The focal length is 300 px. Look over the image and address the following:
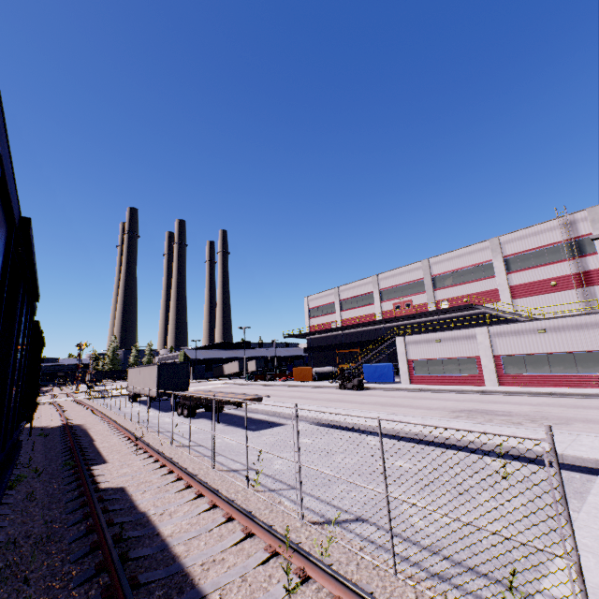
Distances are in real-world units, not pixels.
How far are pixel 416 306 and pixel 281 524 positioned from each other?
110 ft

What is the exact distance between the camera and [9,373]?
4953 mm

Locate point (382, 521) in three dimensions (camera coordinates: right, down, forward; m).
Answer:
(1.57, 4.20, 5.66)

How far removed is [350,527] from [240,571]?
216 cm

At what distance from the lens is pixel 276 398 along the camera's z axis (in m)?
27.9

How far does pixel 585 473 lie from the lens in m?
7.99

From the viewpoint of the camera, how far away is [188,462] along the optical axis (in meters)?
9.54

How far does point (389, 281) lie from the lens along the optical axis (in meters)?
42.9

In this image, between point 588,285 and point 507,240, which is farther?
point 507,240

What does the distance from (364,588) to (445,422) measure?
1052 cm

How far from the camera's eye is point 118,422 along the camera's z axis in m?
18.0

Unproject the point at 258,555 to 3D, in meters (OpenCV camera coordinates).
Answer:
(-0.63, 3.95, 4.62)

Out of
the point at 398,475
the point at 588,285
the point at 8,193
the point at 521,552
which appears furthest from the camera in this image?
the point at 588,285

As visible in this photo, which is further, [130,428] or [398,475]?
[130,428]

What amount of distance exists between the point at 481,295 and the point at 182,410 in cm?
3226

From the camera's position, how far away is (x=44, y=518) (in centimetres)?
660

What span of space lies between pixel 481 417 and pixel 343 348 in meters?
32.7

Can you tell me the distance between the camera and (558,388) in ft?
68.0

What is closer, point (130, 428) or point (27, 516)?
point (27, 516)

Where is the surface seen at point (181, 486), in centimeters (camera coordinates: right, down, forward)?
(-298, 471, 755)

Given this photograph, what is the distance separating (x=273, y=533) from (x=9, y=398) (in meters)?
4.97

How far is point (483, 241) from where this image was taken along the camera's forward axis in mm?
33750

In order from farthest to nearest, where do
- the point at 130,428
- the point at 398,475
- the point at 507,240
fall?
1. the point at 507,240
2. the point at 130,428
3. the point at 398,475
